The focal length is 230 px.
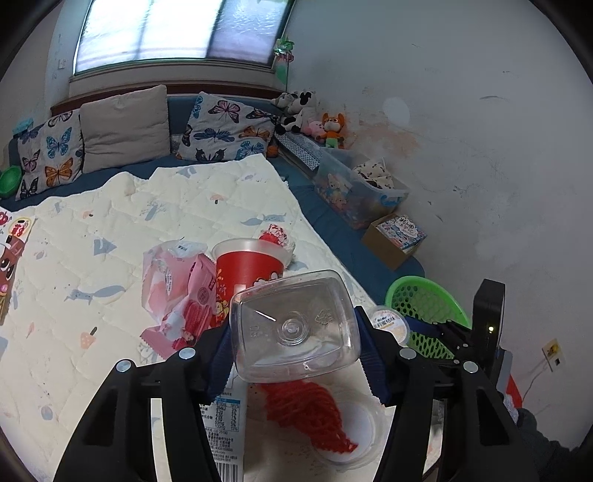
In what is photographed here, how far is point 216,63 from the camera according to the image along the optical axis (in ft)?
4.79

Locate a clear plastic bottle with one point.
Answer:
(293,315)

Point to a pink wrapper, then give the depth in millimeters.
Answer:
(178,293), 216 millimeters

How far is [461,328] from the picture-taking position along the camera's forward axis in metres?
0.23

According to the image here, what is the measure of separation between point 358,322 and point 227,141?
1.43 m

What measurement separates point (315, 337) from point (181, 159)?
1.42 metres

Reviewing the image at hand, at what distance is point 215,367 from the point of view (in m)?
0.07

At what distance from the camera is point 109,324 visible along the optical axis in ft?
0.65

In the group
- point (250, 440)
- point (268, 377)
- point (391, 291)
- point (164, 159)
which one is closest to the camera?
point (268, 377)

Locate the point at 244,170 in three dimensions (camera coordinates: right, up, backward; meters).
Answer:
(-0.122, 0.196, -0.516)

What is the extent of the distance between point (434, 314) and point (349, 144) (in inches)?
45.12

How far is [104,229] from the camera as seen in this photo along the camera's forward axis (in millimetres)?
288

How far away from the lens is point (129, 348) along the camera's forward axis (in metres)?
0.19

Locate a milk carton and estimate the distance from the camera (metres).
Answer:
(222,426), 0.125 metres

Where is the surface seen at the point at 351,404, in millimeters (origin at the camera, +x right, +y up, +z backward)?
(65, -178, -219)

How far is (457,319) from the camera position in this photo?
44.2cm

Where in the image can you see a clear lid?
[360, 430]

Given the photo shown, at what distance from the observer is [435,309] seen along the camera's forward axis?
19.43 inches

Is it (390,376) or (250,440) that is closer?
(390,376)

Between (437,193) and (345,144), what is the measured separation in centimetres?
66.9

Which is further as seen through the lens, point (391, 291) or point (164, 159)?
point (164, 159)
